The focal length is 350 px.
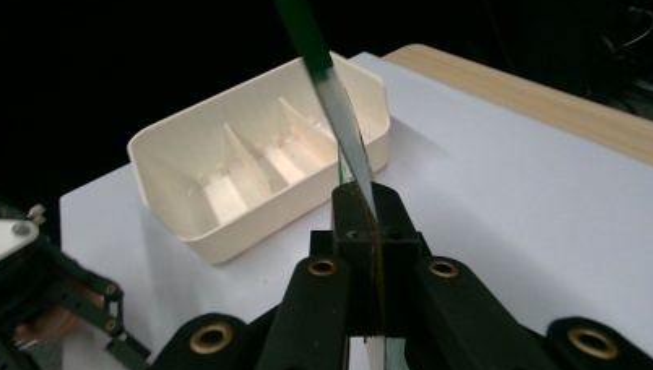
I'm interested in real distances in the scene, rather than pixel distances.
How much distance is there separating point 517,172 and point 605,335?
1.032ft

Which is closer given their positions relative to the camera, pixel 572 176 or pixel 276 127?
pixel 572 176

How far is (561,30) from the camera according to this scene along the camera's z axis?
3.761 ft

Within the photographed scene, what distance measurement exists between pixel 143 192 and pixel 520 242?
30.6 cm

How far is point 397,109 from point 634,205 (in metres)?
0.257

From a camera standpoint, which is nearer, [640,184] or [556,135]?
[640,184]

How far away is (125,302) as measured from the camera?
0.323m

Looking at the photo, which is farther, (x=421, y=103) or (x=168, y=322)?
(x=421, y=103)

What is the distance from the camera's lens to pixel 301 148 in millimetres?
429

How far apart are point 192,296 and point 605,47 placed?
5.034ft

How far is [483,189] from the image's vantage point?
32.9 centimetres

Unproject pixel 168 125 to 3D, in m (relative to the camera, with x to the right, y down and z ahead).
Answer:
(-0.163, -0.061, 0.361)

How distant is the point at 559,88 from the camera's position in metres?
1.249

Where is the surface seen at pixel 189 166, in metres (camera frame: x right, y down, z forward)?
(-0.155, -0.021, 0.397)

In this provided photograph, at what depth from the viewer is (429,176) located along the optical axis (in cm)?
35.6

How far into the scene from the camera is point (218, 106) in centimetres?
37.8

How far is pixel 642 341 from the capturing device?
21.7cm

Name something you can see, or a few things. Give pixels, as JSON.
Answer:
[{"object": "pouch", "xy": [340, 111]}]
